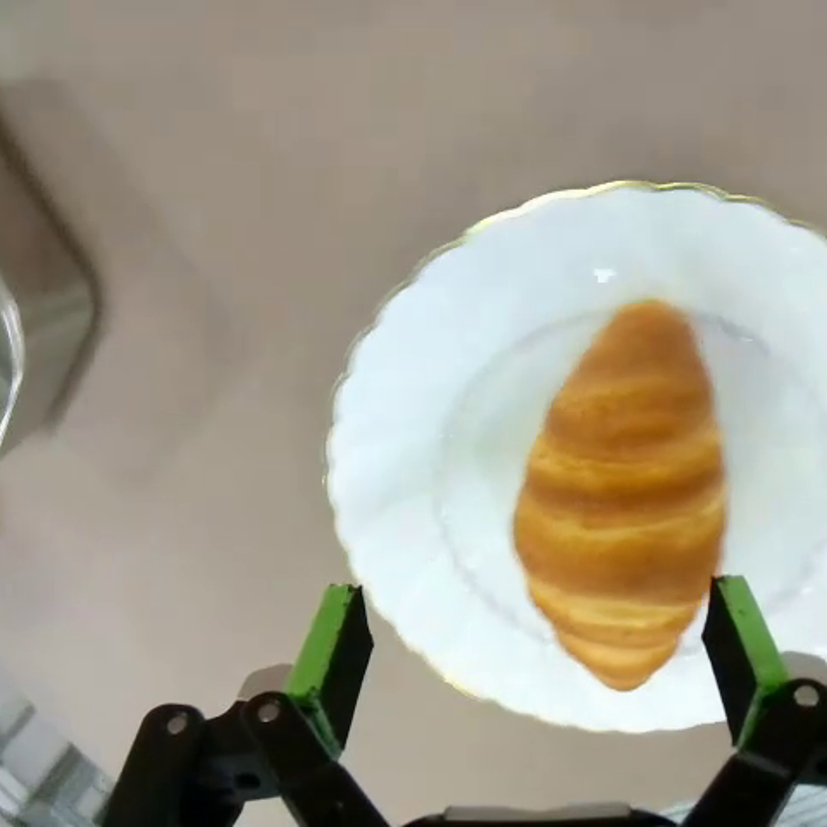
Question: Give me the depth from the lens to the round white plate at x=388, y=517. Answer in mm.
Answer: 226 mm.

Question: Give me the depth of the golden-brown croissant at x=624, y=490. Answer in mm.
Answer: 170 mm.

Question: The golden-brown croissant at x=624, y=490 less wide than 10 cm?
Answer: Yes.

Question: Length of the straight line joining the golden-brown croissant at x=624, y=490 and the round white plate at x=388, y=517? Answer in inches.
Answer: 3.8 in.

